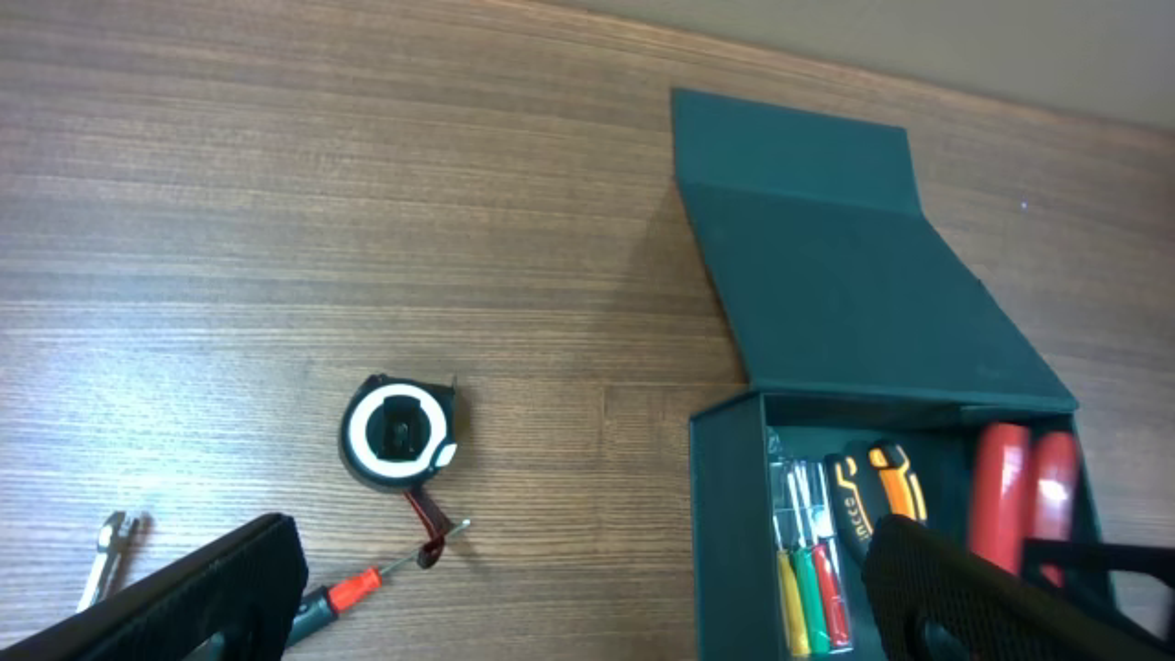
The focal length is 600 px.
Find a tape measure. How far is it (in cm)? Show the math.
Location: (397, 447)
Opposite edges: (340, 432), (452, 432)
Size in pixels = 452 - 340 = 112 px
Physical size ≈ 5.2 cm
Depth = focal length * physical size / size in pixels = 600 * 5.2 / 112 = 27.9 cm
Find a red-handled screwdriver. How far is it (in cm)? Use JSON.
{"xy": [327, 603], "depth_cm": 27.5}
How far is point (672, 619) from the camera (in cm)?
32.3
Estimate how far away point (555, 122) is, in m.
0.404
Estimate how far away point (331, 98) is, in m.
0.371
